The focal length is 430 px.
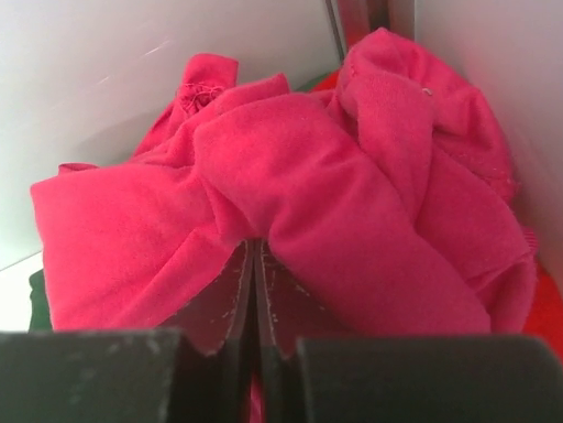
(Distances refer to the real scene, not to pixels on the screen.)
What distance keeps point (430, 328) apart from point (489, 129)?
0.086 m

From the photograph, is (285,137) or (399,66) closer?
(285,137)

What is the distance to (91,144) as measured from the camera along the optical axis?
220 mm

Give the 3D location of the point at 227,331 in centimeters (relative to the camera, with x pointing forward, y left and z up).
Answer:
(7.6, 0.9, -2.2)

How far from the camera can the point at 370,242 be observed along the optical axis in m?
0.106

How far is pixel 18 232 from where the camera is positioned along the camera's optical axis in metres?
0.258

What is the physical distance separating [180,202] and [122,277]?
3.1 centimetres

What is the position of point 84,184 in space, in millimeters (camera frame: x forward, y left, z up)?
(154, 71, 9)

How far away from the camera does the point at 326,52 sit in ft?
0.759

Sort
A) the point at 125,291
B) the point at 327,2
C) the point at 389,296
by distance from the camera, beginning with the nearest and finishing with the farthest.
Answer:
the point at 389,296
the point at 125,291
the point at 327,2

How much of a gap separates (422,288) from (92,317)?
10.4 cm

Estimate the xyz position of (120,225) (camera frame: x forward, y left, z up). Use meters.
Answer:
(0.146, 0.055, -0.005)

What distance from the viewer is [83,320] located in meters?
0.141

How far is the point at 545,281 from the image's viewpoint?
159 millimetres

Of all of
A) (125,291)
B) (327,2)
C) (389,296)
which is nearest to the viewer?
(389,296)

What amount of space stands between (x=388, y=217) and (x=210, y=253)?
0.188 feet

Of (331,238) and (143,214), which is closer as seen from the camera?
(331,238)

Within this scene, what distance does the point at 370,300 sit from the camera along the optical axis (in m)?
0.106

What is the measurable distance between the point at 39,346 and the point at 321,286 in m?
0.080

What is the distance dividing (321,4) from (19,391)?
0.208 metres

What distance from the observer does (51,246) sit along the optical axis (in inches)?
5.98

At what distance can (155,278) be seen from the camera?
135 mm

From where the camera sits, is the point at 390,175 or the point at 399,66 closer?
the point at 390,175
